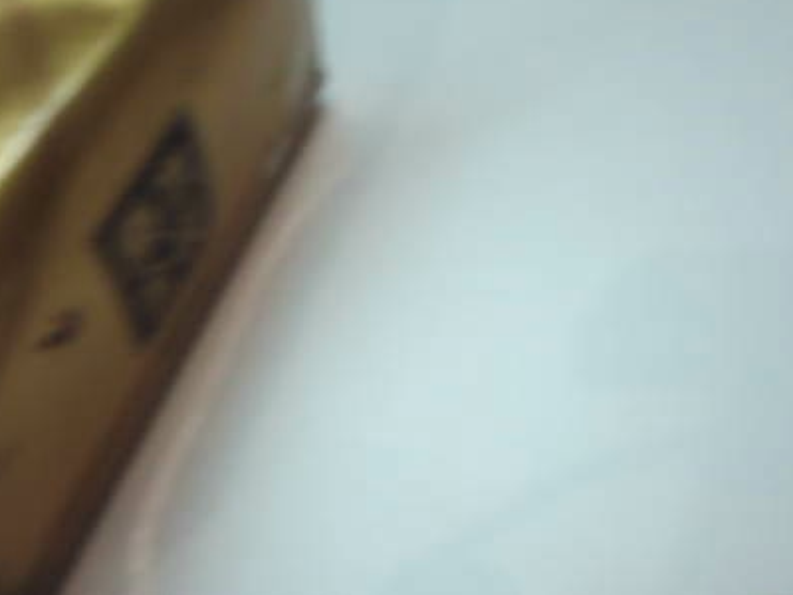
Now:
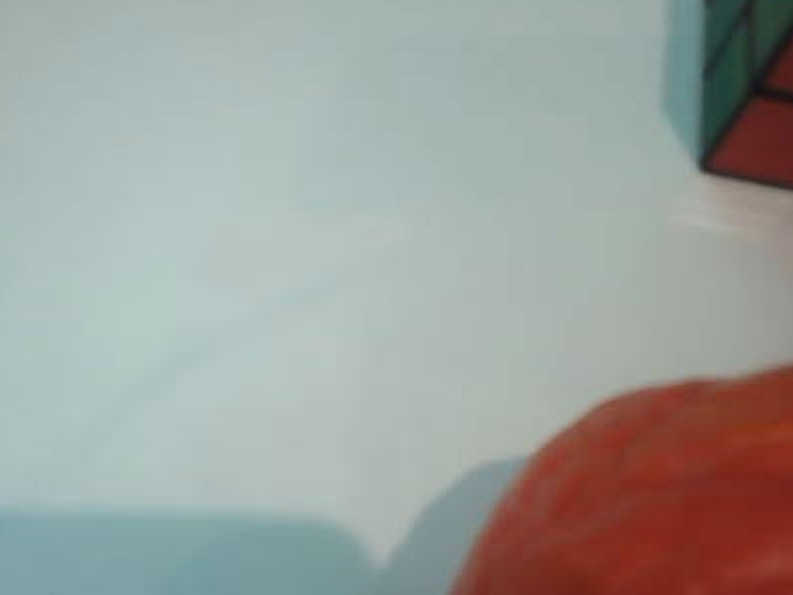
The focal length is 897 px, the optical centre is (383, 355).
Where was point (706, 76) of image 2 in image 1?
out of view
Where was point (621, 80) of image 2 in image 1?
out of view
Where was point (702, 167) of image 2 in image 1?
out of view
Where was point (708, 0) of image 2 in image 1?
out of view
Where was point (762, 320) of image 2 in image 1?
out of view
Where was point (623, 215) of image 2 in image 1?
out of view
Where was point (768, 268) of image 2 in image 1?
out of view
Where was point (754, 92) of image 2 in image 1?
out of view
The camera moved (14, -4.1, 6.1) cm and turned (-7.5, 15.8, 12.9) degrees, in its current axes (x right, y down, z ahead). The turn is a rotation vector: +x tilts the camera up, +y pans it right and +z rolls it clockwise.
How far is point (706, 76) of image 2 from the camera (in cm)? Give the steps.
In image 1: out of view, so can't triangulate
Depth ~ 15.7 cm
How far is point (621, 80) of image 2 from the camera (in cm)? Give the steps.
In image 1: out of view, so can't triangulate
Depth ~ 15.6 cm
